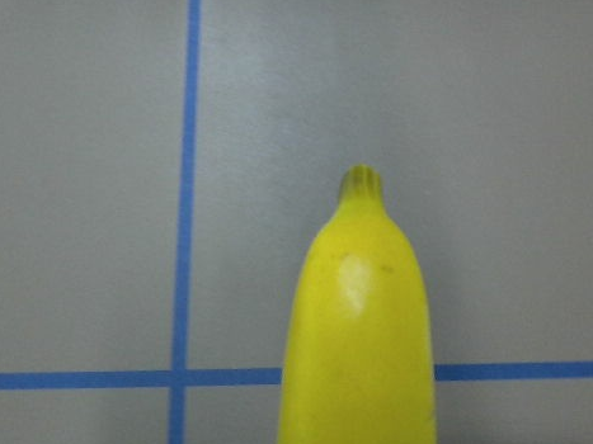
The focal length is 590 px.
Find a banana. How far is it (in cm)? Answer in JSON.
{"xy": [356, 416], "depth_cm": 12.1}
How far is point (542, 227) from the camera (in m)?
0.407
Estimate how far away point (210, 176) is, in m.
0.443
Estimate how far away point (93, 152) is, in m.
0.459
